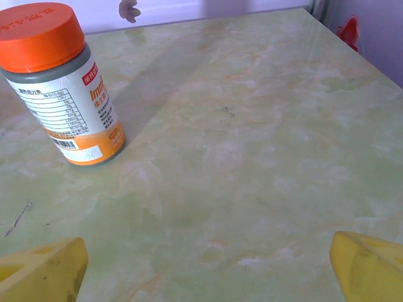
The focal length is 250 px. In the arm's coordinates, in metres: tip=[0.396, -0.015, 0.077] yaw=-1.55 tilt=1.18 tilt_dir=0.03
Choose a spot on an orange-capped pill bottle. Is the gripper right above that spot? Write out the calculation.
Orange-capped pill bottle: pixel (62, 84)
Where the gripper would land: (212, 291)
Offset right in the image ≈ -0.084 m
Offset up in the image ≈ 0.093 m
Image right, in the arm's axes = (cos(yaw), sin(yaw)) = (cos(-1.55), sin(-1.55)) = (0.021, -1.000)
Image up, in the arm's axes = (-sin(yaw), cos(yaw)) = (1.000, 0.021)
Move = offset right * image right + offset up * image up = -0.084 * (0.021, -1.000) + 0.093 * (1.000, 0.021) = (0.091, 0.086) m
Goal = tip + move = (0.396, -0.015) + (0.091, 0.086) = (0.487, 0.071) m
Distance to move = sqrt(0.091^2 + 0.086^2) = 0.125 m
Lined up (within 0.02 m)? 0.125 >= 0.02, so no
